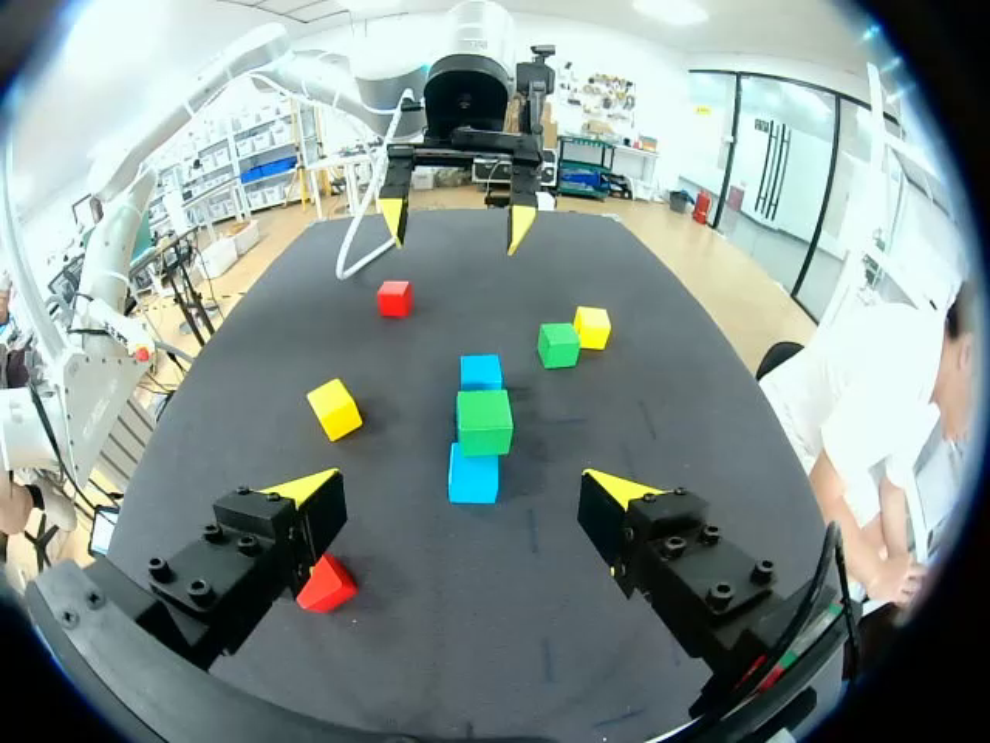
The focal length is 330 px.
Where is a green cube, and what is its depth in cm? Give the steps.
Position in the image: (483, 410)
Endpoints: (482, 390), (487, 453)
Span in pixels = sqrt((487 - 482)^2 + (453 - 390)^2) = 63 px
Real span ≈ 3.7 cm
Distance from the camera = focal length * real span / span in pixels = 330 * 3.7 / 63 = 19.4 cm
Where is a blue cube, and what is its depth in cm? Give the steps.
Position in the image: (472, 475)
Endpoints: (449, 473), (497, 473)
Span in pixels = 497 - 449 = 48 px
Real span ≈ 2.9 cm
Distance from the camera = focal length * real span / span in pixels = 330 * 2.9 / 48 = 19.9 cm
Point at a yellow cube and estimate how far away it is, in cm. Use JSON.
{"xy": [331, 401], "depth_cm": 22.5}
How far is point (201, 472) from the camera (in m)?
0.20
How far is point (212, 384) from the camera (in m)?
0.27
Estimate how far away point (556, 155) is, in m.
3.22
